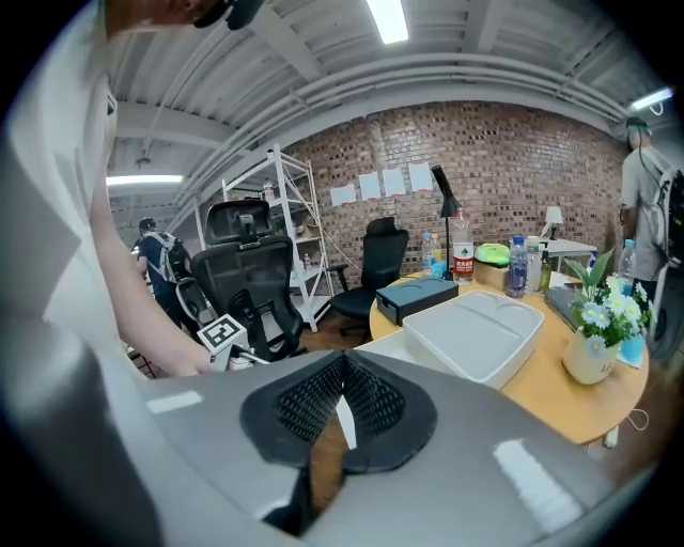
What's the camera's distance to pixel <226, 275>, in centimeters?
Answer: 62.4 centimeters
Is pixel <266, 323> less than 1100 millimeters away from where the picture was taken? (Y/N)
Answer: Y
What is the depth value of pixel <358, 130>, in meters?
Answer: 1.519 meters
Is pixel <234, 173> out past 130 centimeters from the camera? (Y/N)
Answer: Y
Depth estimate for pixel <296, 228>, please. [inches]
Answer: 68.7 inches
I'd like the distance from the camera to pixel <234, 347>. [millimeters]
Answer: 236 millimeters
